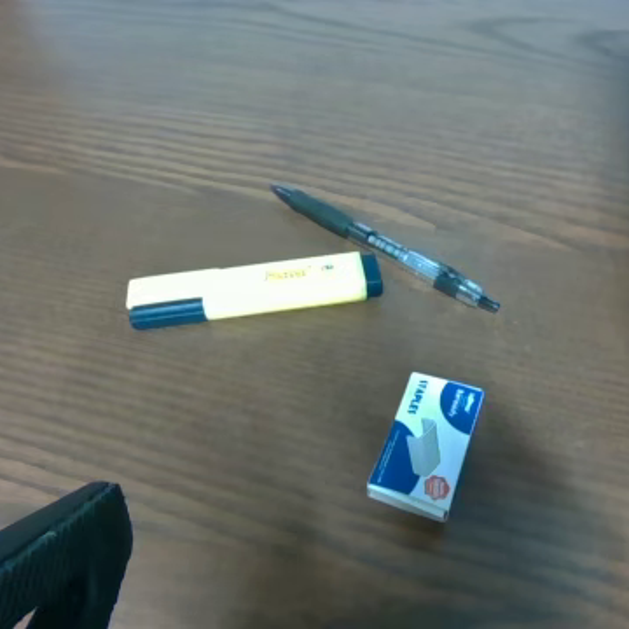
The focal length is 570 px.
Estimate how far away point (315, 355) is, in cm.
25.7
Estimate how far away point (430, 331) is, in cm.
26.7
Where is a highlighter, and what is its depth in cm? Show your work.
Position in the image: (308, 282)
Edge pixels: (126, 305), (379, 273)
Apparent size = sqrt((379 - 126)**2 + (305 - 273)**2) = 255 px
Real size ~ 11.6 cm
Depth = focal length * real size / apparent size = 570 * 11.6 / 255 = 25.9 cm
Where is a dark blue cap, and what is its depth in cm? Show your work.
Position in the image: (173, 313)
Edge pixels: (129, 319), (204, 309)
Apparent size = sqrt((204 - 129)**2 + (319 - 309)**2) = 76 px
Real size ~ 3.3 cm
Depth = focal length * real size / apparent size = 570 * 3.3 / 76 = 24.8 cm
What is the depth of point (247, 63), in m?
0.416
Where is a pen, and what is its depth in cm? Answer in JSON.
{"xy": [444, 278], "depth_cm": 27.9}
